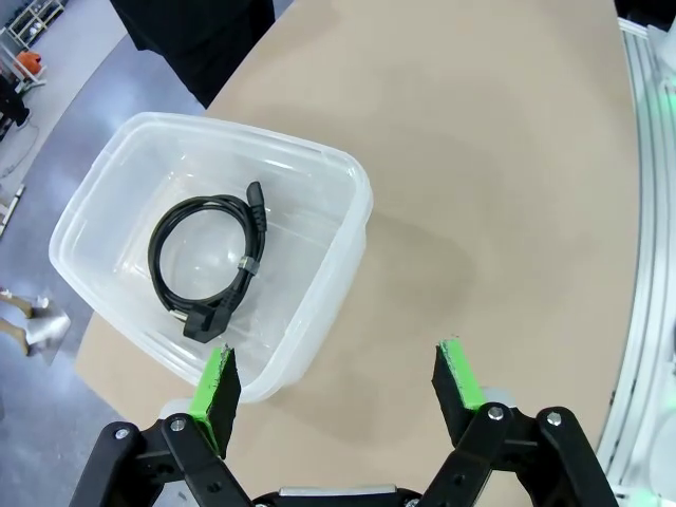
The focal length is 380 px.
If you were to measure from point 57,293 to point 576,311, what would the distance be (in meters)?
2.25

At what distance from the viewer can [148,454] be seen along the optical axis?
0.09 m

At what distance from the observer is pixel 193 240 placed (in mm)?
436

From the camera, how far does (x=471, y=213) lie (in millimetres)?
377

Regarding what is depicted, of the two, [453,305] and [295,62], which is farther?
[295,62]

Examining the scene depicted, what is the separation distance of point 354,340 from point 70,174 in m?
2.54

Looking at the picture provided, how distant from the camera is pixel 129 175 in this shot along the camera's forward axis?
422 mm

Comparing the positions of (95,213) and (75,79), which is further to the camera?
(75,79)

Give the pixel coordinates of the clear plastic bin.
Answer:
(338,264)

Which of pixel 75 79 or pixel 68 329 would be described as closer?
pixel 68 329

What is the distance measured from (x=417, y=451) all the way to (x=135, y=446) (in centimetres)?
28.1

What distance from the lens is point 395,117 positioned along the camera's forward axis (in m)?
0.45

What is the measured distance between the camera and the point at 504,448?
90mm

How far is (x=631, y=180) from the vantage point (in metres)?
0.35

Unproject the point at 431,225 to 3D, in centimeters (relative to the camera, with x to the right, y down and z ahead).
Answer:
(9.6, -3.5, 38.2)

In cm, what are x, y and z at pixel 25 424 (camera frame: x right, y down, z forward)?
(-170.1, 89.5, 144.8)

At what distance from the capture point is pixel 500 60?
44.9 cm

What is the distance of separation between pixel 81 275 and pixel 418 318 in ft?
1.20
